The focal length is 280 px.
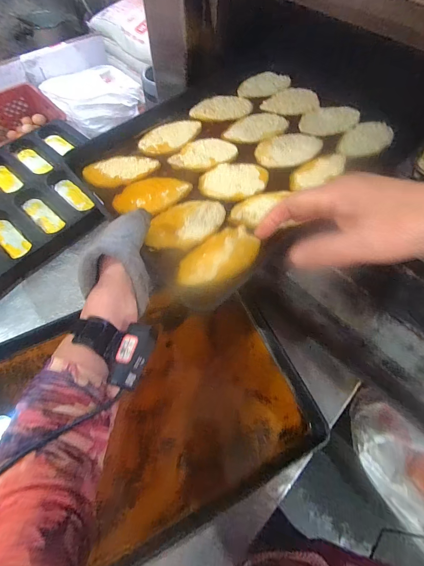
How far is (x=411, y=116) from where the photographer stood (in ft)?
2.086

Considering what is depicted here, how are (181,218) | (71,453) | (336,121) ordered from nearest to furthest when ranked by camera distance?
(71,453), (181,218), (336,121)

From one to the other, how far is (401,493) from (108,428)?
107.2 cm

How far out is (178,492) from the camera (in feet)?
1.706

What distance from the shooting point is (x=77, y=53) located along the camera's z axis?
1.109m

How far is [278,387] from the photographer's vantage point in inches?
22.79

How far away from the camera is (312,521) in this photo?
1.146 m

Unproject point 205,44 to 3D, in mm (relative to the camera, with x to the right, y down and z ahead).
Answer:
(-16, -559, 597)

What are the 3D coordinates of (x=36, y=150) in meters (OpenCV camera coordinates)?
(-0.551, -0.417, 0.823)

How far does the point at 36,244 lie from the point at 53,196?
16.8cm

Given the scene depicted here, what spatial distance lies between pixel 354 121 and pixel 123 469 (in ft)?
2.669

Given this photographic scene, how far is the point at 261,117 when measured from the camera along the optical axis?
582 millimetres

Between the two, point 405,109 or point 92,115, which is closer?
point 405,109

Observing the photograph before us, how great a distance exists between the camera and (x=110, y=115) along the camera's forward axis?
3.305 feet

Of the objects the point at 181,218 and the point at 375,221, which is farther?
the point at 181,218

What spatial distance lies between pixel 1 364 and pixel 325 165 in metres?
0.759

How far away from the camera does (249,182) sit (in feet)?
1.685

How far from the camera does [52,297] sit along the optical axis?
0.645 m

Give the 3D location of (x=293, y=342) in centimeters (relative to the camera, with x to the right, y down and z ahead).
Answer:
(17.1, 11.9, 62.4)

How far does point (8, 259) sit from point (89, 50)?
1.101 meters

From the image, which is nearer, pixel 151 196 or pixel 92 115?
pixel 151 196

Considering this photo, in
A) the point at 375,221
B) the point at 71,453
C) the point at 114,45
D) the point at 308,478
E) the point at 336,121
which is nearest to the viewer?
the point at 375,221

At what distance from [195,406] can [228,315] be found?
0.187 m
